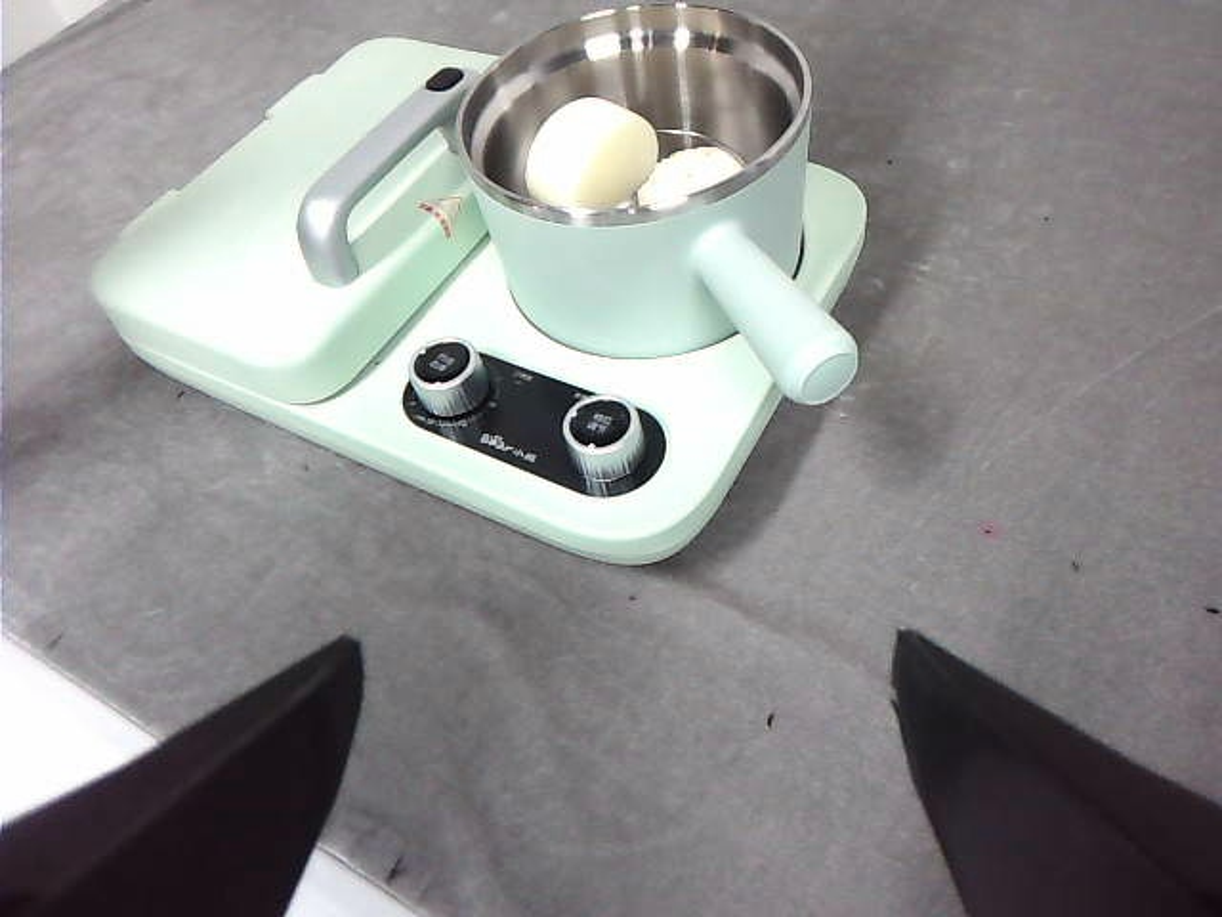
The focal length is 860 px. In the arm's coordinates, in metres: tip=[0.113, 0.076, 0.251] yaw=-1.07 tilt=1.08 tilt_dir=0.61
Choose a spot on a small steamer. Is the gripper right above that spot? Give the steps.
Small steamer: at (621, 287)
Going straight down, the gripper lands: below the image
Gap right in the image ≈ -0.026 m
Gap up in the image ≈ 0.235 m
Image right, in the arm's axes = (cos(yaw), sin(yaw)) = (cos(-1.07), sin(-1.07)) = (0.480, -0.877)
Image up, in the arm's axes = (-sin(yaw), cos(yaw)) = (0.877, 0.480)
Move = gap right × image right + gap up × image up = -0.026 × (0.480, -0.877) + 0.235 × (0.877, 0.480) = (0.194, 0.136) m
New position = tip + move = (0.113, 0.076) + (0.194, 0.136) = (0.307, 0.212) m
Distance to move = √(0.194² + 0.136²) = 0.237 m
Lined up (within 0.02 m)? 0.237 ≥ 0.02, so no
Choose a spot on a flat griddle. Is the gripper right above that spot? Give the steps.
Flat griddle: at (251, 258)
Going straight down, the gripper lands: below the image
Gap right in the image ≈ -0.216 m
Gap up in the image ≈ 0.298 m
Image right, in the arm's axes = (cos(yaw), sin(yaw)) = (cos(-1.07), sin(-1.07)) = (0.480, -0.877)
Image up, in the arm's axes = (-sin(yaw), cos(yaw)) = (0.877, 0.480)
Move = gap right × image right + gap up × image up = -0.216 × (0.480, -0.877) + 0.298 × (0.877, 0.480) = (0.158, 0.332) m
New position = tip + move = (0.113, 0.076) + (0.158, 0.332) = (0.271, 0.408) m
Distance to move = √(0.158² + 0.332²) = 0.368 m
Lined up (within 0.02 m)? 0.368 ≥ 0.02, so no
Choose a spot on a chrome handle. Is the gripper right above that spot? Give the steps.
Chrome handle: at (373, 182)
Going straight down, the gripper lands: below the image
Gap right in the image ≈ -0.140 m
Gap up in the image ≈ 0.304 m
Image right, in the arm's axes = (cos(yaw), sin(yaw)) = (cos(-1.07), sin(-1.07)) = (0.480, -0.877)
Image up, in the arm's axes = (-sin(yaw), cos(yaw)) = (0.877, 0.480)
Move = gap right × image right + gap up × image up = -0.140 × (0.480, -0.877) + 0.304 × (0.877, 0.480) = (0.199, 0.269) m
New position = tip + move = (0.113, 0.076) + (0.199, 0.269) = (0.312, 0.345) m
Distance to move = √(0.199² + 0.269²) = 0.335 m
Lined up (within 0.02 m)? 0.335 ≥ 0.02, so no
